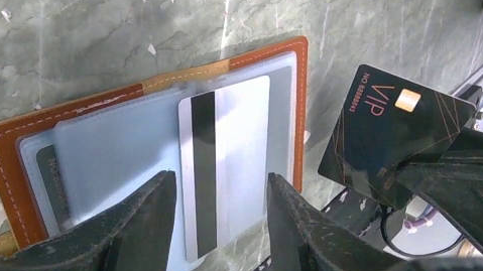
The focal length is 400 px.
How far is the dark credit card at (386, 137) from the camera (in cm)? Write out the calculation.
Actual span ≈ 5.2 cm
Endpoints: (339, 118), (437, 157)
Span in pixels = √((437 - 339)² + (157 - 118)²) = 105 px
Distance from the camera = focal length × actual span / span in pixels = 400 × 5.2 / 105 = 19.8 cm
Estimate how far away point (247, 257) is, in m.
0.250
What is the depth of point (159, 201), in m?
0.129
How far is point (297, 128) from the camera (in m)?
0.227
